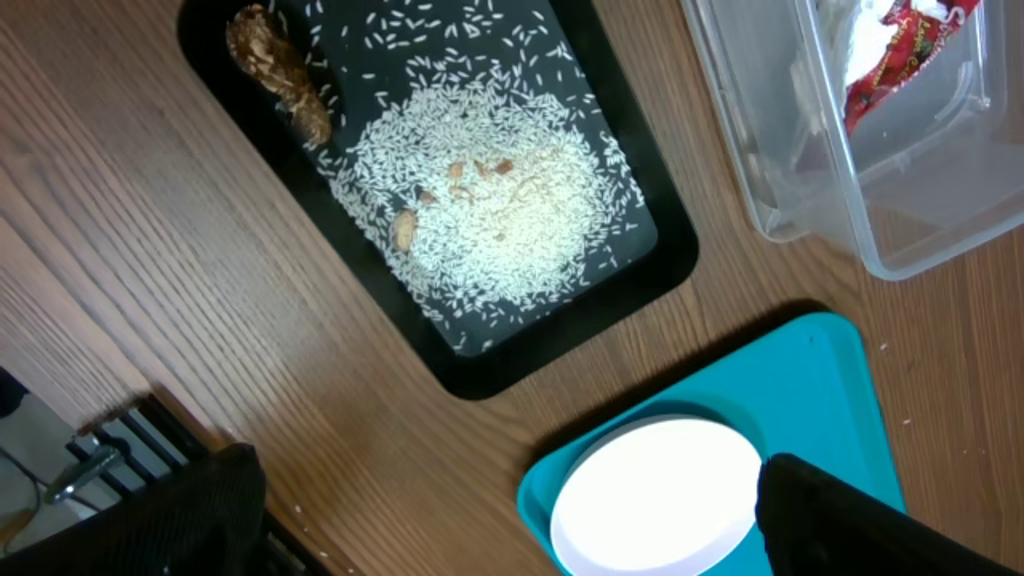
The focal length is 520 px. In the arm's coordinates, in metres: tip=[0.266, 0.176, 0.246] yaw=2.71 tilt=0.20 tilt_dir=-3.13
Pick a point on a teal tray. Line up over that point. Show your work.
Teal tray: at (788, 389)
Where the gripper would land: (443, 201)
Gap right in the picture ≈ 0.278 m
Gap up in the picture ≈ -0.167 m
Picture right, in the arm's axes = (cos(yaw), sin(yaw)) = (cos(2.71), sin(2.71)) = (-0.908, 0.418)
Picture up, in the arm's axes = (-sin(yaw), cos(yaw)) = (-0.418, -0.908)
Move = gap right · picture right + gap up · picture up = 0.278 · (-0.908, 0.418) + (-0.167) · (-0.418, -0.908) = (-0.183, 0.268) m
Goal = tip + move = (0.266, 0.176) + (-0.183, 0.268) = (0.083, 0.444) m
Length of the move = √((-0.183)² + 0.268²) = 0.325 m
Lined up already (within 0.02 m)? 0.325 ≥ 0.02, so no
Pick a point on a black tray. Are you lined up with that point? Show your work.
Black tray: at (474, 376)
Where the gripper would land: (443, 201)
Gap right in the picture ≈ 0.016 m
Gap up in the picture ≈ -0.124 m
Picture right, in the arm's axes = (cos(yaw), sin(yaw)) = (cos(2.71), sin(2.71)) = (-0.908, 0.418)
Picture up, in the arm's axes = (-sin(yaw), cos(yaw)) = (-0.418, -0.908)
Move = gap right · picture right + gap up · picture up = 0.016 · (-0.908, 0.418) + (-0.124) · (-0.418, -0.908) = (0.037, 0.119) m
Goal = tip + move = (0.266, 0.176) + (0.037, 0.119) = (0.303, 0.295) m
Length of the move = √(0.037² + 0.119²) = 0.125 m
Lined up (within 0.02 m)? 0.125 ≥ 0.02, so no
